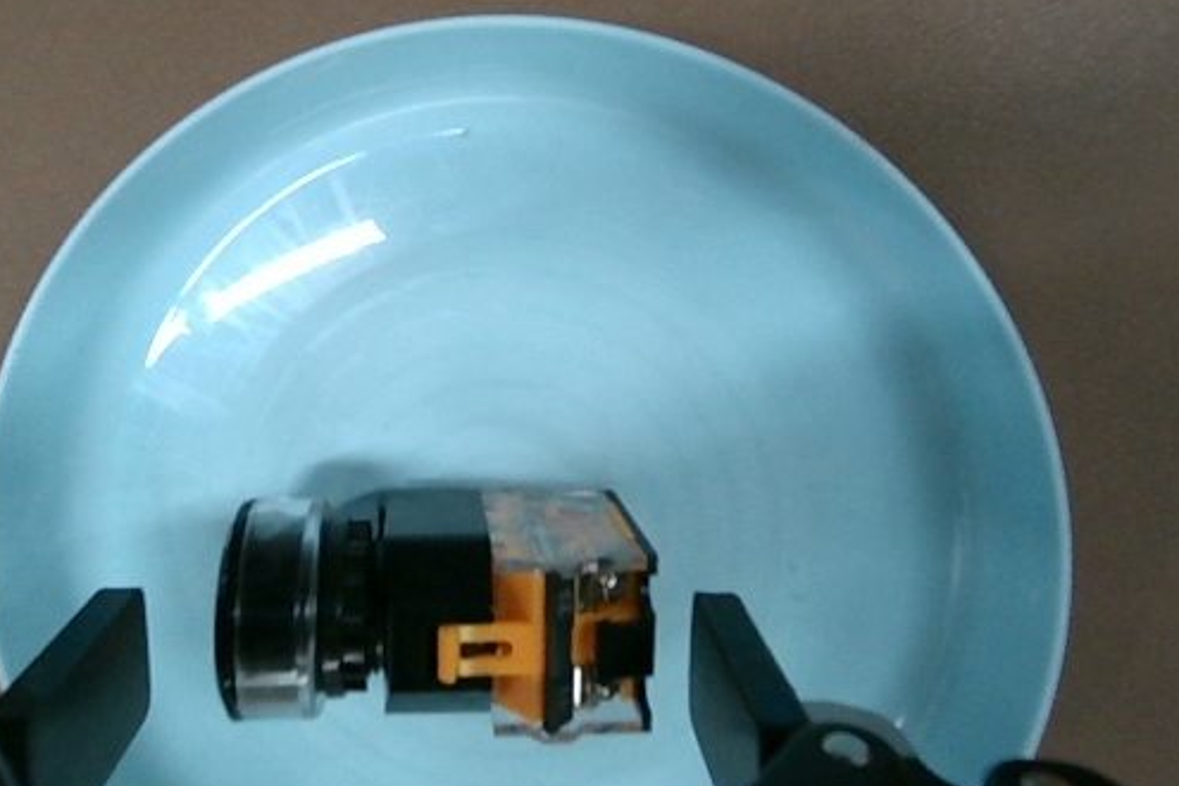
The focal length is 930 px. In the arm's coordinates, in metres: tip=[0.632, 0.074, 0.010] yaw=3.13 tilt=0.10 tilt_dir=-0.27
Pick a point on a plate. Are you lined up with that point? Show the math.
Plate: at (460, 248)
Spot straight below the gripper: (418, 642)
Offset right in the image ≈ 0.008 m
Offset up in the image ≈ 0.070 m
Image right, in the arm's axes = (cos(yaw), sin(yaw)) = (cos(3.13), sin(3.13)) = (-1.000, 0.012)
Image up, in the arm's axes = (-sin(yaw), cos(yaw)) = (-0.012, -1.000)
Move = offset right * image right + offset up * image up = 0.008 * (-1.000, 0.012) + 0.070 * (-0.012, -1.000) = (-0.009, -0.070) m
New position = tip + move = (0.632, 0.074) + (-0.009, -0.070) = (0.623, 0.004) m
Distance to move = sqrt((-0.009)^2 + (-0.070)^2) = 0.071 m
Lined up (within 0.02 m)? 0.071 >= 0.02, so no
